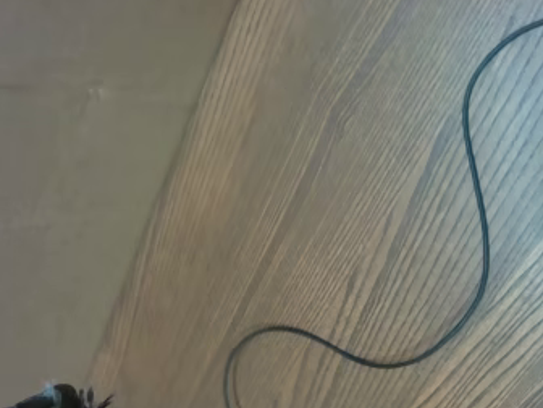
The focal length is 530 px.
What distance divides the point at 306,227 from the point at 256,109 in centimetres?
13.2

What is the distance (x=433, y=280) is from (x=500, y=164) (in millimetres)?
118

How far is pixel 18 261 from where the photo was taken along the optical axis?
574 millimetres

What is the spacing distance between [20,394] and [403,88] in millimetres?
607

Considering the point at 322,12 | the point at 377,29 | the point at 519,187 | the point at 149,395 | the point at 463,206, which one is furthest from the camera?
the point at 149,395

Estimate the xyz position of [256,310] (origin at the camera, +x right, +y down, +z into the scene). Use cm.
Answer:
(-1.5, 11.6, 58.1)

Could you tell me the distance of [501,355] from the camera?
0.42 meters

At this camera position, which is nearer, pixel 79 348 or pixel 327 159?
pixel 327 159

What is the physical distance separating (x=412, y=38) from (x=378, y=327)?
266 mm

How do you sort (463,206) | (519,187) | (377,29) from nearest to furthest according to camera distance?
(519,187) < (463,206) < (377,29)

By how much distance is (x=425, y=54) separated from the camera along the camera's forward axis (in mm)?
434

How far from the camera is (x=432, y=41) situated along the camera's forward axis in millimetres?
429

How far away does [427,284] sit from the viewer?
1.489 ft

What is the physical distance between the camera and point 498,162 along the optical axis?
405 mm

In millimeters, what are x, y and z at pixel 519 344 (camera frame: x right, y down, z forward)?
(207, 117, 408)

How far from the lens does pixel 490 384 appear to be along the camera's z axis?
0.43m

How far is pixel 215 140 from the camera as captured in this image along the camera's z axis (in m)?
0.59

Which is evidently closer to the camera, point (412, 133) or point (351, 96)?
point (412, 133)

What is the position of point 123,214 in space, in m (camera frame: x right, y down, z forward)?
(-0.166, 0.013, 0.637)

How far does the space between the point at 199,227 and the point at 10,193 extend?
0.19m

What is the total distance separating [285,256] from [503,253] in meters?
0.23

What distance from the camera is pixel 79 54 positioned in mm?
478

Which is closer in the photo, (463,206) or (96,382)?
(463,206)
